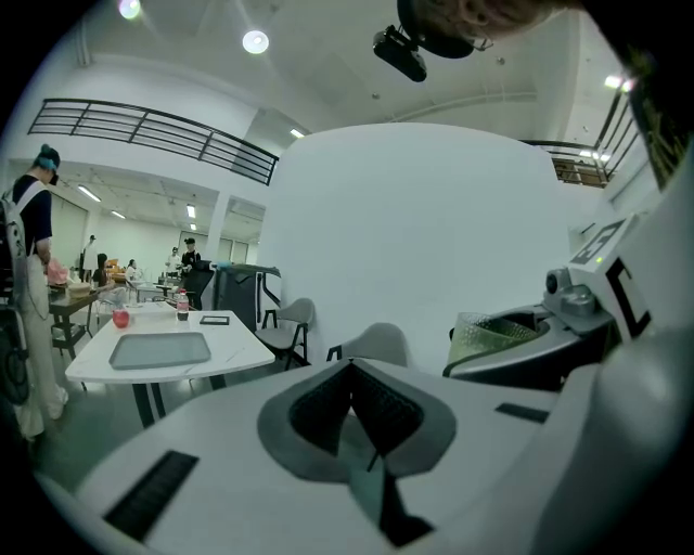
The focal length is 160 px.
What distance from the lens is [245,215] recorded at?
347.1cm

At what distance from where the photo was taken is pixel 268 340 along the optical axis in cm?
130.6

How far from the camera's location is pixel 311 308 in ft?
5.25

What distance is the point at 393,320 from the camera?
1.16 metres

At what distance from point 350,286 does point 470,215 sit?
1.06 metres

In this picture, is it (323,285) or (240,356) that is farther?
(323,285)

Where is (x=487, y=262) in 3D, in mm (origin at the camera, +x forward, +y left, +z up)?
(820, -839, 99)

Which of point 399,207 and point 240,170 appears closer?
point 399,207

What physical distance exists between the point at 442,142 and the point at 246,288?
2266mm

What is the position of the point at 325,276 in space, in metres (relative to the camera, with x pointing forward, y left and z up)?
(1.621, 0.232, 0.022)

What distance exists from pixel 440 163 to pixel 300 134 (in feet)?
14.87

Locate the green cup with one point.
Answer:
[489,332]

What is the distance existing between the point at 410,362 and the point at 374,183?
152.4 centimetres

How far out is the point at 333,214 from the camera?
1.66 metres

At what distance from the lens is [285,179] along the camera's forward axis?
8.307 feet

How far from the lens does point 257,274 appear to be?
1.60 m

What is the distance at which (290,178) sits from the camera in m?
2.44
